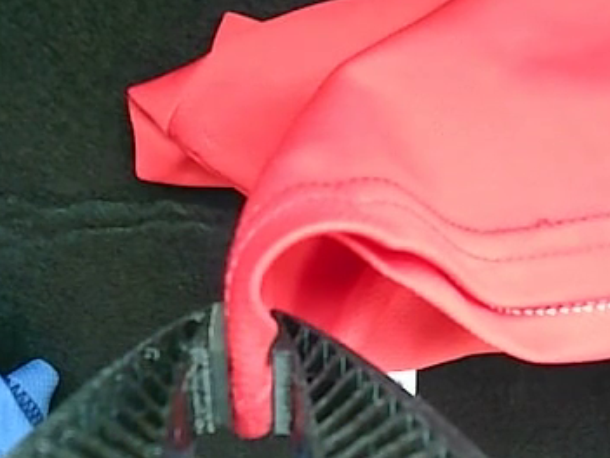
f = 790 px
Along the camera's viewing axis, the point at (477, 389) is 267 mm out.
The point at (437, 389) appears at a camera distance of 268 mm.
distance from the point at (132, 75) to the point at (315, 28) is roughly 59 mm
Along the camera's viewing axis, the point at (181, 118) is 214 mm out.
